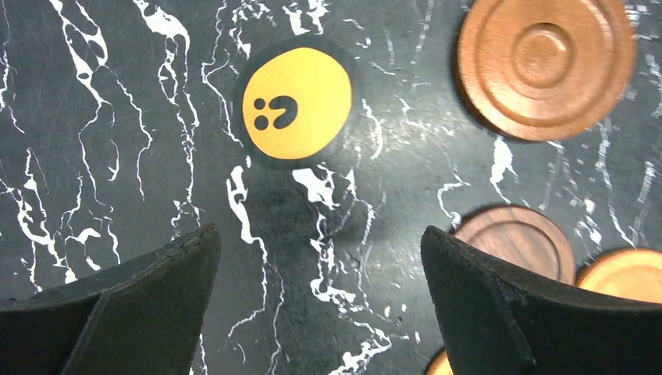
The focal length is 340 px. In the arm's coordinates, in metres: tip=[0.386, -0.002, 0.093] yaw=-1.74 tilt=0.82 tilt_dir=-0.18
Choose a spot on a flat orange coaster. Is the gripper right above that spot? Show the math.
Flat orange coaster: pixel (295, 105)
Spot straight below the gripper: (320, 210)
Error right in the image ≈ -0.017 m
Error up in the image ≈ 0.069 m
Image right, in the arm's axes = (cos(yaw), sin(yaw)) = (cos(-1.74), sin(-1.74)) = (-0.168, -0.986)
Image up, in the arm's axes = (-sin(yaw), cos(yaw)) = (0.986, -0.168)
Move = error right × image right + error up × image up = -0.017 × (-0.168, -0.986) + 0.069 × (0.986, -0.168) = (0.071, 0.005) m
Goal = tip + move = (0.386, -0.002) + (0.071, 0.005) = (0.457, 0.003) m
Length of the move = √(0.071² + 0.005²) = 0.071 m
Lined up (within 0.02 m)? 0.071 ≥ 0.02, so no
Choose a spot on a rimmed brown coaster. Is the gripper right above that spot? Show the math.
Rimmed brown coaster: pixel (544, 66)
Spot straight below the gripper: (320, 210)
Error right in the image ≈ 0.144 m
Error up in the image ≈ 0.095 m
Image right, in the arm's axes = (cos(yaw), sin(yaw)) = (cos(-1.74), sin(-1.74)) = (-0.168, -0.986)
Image up, in the arm's axes = (-sin(yaw), cos(yaw)) = (0.986, -0.168)
Move = error right × image right + error up × image up = 0.144 × (-0.168, -0.986) + 0.095 × (0.986, -0.168) = (0.069, -0.158) m
Goal = tip + move = (0.386, -0.002) + (0.069, -0.158) = (0.455, -0.160) m
Length of the move = √(0.069² + (-0.158)²) = 0.172 m
Lined up (within 0.02 m)? 0.172 ≥ 0.02, so no
